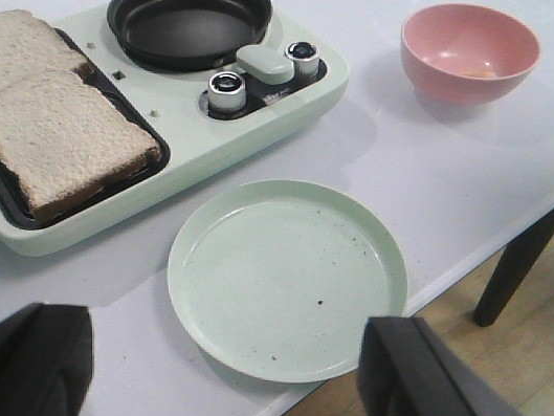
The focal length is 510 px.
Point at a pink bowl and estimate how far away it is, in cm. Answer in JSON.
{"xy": [469, 55], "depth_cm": 56.4}
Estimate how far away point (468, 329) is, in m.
1.248
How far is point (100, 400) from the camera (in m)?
0.359
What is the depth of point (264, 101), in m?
0.459
